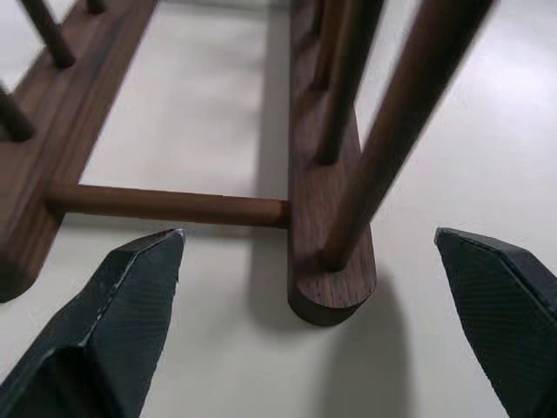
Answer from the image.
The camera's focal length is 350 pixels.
the depth at the point at (41, 124)? Use centimetres.
12.1

Tell me if the point at (369, 161) is beyond 14 cm from the camera.
nope

Is the point at (186, 103) more distant from the camera than 6 cm?
yep

I want to know how far the point at (306, 248) is from the camera. Use centimetres.
10.0

If you measured straight from the point at (409, 98) to the point at (91, 214) with a ruler, what would you get? Use centimetres.
10.3

Could you check which is nearer to the camera, the point at (91, 214) or the point at (409, 98)?
point at (409, 98)

